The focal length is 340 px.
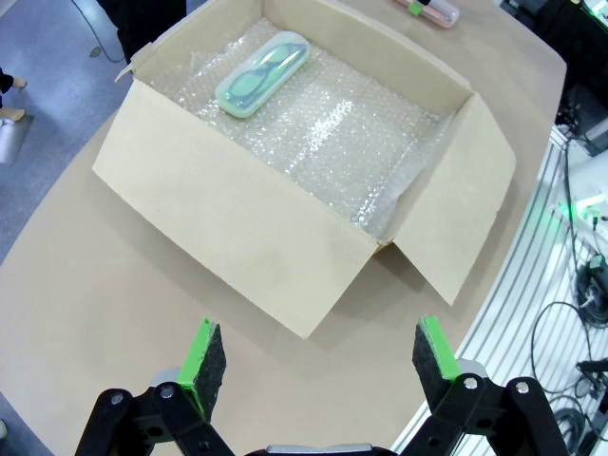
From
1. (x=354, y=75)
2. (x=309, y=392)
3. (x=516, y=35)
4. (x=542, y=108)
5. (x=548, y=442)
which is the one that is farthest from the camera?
(x=516, y=35)

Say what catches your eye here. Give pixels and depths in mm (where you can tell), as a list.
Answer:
- open cardboard box (237,237): 348 mm
- pale mint-green glasses case (264,72)
- pale pink glasses case (429,10)

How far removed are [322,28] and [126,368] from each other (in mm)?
538

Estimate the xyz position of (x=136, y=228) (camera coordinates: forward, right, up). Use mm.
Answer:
(410, -217, 6)

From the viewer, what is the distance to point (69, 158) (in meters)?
1.276

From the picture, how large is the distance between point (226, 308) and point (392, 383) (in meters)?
0.225

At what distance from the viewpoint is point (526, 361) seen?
549mm

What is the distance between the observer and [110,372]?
0.363 meters

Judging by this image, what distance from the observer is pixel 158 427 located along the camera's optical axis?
0.096 metres

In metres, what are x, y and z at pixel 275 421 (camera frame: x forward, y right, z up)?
(0.370, -0.034, -0.225)

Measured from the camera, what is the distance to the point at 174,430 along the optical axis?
3.25 inches

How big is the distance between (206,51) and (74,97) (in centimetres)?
140.4

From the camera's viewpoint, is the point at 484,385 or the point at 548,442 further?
the point at 484,385

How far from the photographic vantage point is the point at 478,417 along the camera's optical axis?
9.2 cm

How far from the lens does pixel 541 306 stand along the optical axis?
1.907ft

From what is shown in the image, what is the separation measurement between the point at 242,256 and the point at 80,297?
24.0 cm

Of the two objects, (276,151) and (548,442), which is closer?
(548,442)

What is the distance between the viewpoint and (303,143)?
0.444 metres
